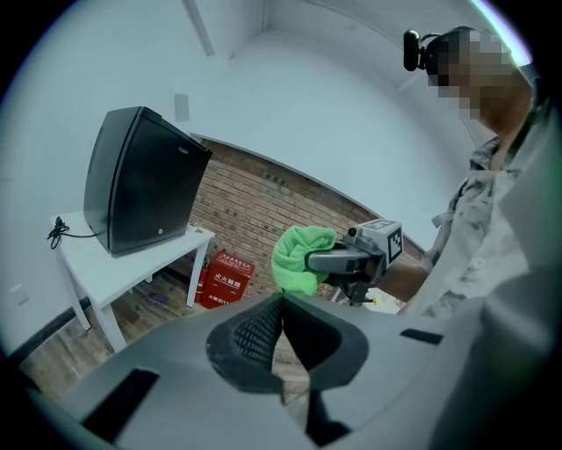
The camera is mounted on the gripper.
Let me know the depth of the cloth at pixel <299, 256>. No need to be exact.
17 cm
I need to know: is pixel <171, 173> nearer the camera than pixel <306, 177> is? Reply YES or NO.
YES
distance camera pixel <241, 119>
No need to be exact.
84 cm
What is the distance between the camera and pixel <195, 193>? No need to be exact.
63 cm
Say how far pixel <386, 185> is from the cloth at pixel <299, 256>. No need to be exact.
137 cm
